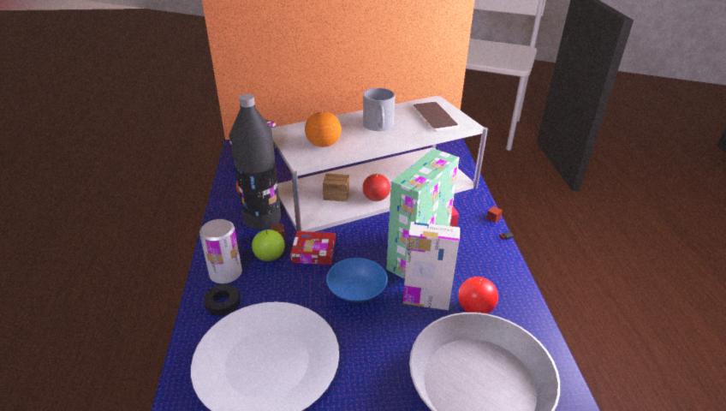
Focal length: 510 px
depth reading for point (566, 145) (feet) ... 8.5
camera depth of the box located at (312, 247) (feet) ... 3.6
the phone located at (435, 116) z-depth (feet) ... 4.2
